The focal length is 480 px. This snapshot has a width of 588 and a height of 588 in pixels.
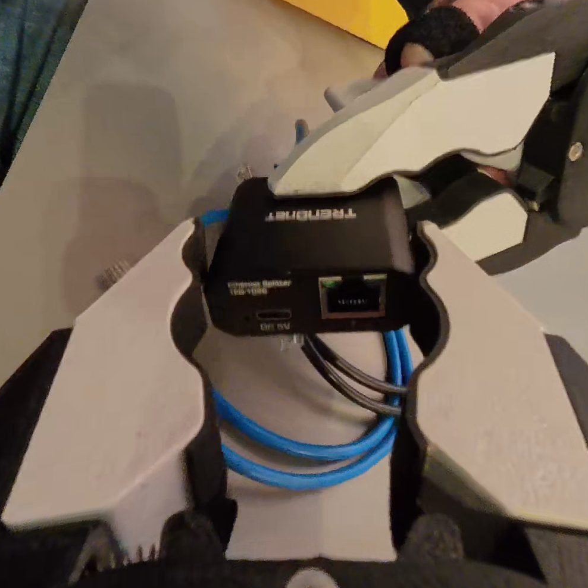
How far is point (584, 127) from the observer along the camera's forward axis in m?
0.153

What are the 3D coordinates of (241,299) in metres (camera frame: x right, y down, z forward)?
(-0.012, 0.001, 0.115)

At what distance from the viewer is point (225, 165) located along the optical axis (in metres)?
0.284

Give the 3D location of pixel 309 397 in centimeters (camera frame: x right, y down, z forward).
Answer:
(0.8, 4.8, 23.2)

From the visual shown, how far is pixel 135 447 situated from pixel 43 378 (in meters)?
0.023

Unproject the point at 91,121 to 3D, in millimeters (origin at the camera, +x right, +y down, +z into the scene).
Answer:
(-107, -93, 253)

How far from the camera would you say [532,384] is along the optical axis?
8.0 centimetres

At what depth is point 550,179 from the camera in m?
0.167

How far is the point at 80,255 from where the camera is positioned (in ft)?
0.701

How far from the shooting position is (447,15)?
0.483 feet

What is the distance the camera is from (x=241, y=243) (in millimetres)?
120

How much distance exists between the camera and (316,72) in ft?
1.270

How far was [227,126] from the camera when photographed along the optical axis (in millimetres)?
302
